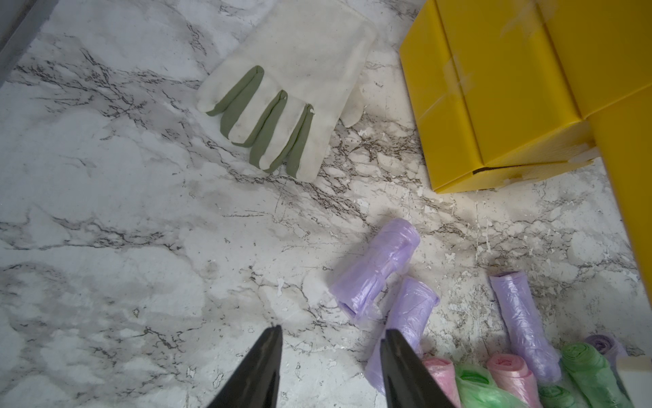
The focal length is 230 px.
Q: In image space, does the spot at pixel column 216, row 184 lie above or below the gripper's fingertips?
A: In the picture, the spot at pixel column 216, row 184 is above the gripper's fingertips.
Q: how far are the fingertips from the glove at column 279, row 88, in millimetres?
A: The glove at column 279, row 88 is 247 millimetres away.
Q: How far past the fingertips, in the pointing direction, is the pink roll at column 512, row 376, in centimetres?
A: Still 7.0 centimetres.
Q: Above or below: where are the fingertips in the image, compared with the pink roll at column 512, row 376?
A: In the image, the fingertips are above the pink roll at column 512, row 376.
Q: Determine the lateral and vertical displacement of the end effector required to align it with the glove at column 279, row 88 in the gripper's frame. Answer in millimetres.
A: You'd move 56 millimetres left and 84 millimetres up.
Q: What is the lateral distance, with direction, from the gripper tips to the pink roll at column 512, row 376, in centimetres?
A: Maybe 18.4 centimetres right.
